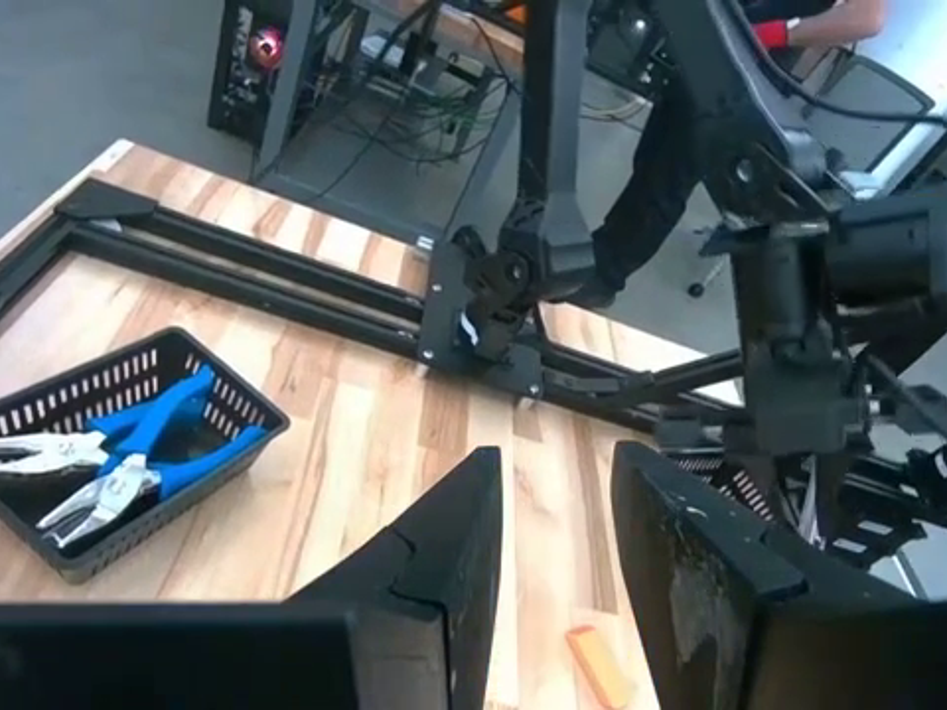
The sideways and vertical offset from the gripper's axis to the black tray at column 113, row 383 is 10.9 inches to the left and 4.1 inches down.
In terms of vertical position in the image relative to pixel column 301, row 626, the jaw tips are further up.
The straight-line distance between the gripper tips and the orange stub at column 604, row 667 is 16.2 inches.
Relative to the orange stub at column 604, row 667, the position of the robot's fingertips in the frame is higher.
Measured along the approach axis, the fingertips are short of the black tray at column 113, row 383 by 11.8 inches.
